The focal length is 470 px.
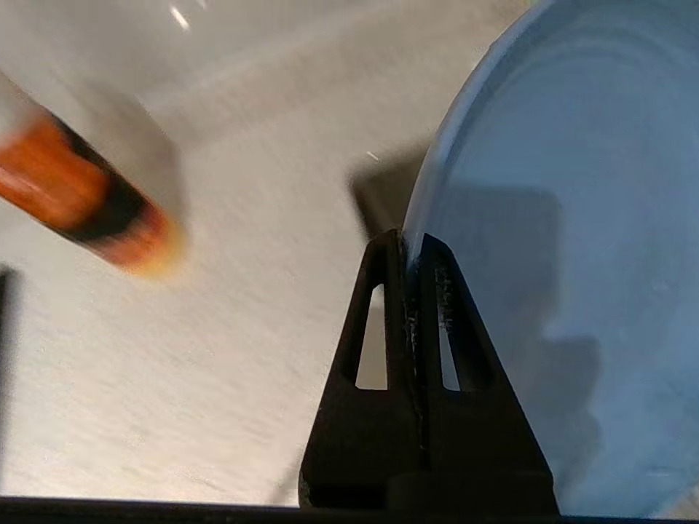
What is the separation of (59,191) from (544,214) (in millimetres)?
251

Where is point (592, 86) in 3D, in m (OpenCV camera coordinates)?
(0.087, -0.063, 0.169)

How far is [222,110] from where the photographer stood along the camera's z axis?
16.09 inches

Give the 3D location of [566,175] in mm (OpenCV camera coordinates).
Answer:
(80, -32, 173)

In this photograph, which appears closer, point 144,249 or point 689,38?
point 689,38

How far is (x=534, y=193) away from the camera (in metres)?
0.168

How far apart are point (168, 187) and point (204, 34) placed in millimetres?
125

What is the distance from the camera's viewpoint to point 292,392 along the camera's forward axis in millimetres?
283

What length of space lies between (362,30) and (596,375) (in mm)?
323

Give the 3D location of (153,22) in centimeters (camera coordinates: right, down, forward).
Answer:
(-15.0, -18.3, 36.4)

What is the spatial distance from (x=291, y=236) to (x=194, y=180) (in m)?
0.108

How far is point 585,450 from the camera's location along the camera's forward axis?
191 millimetres

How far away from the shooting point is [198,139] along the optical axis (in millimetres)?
403

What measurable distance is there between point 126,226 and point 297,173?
12.5 cm

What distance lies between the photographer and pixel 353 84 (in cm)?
39.2

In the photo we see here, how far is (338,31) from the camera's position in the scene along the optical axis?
39.1cm

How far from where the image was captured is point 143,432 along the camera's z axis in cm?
29.5

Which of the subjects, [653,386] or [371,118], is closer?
[653,386]

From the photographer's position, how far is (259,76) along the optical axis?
40.2cm

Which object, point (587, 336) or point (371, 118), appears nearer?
point (587, 336)

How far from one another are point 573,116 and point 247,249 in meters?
0.232
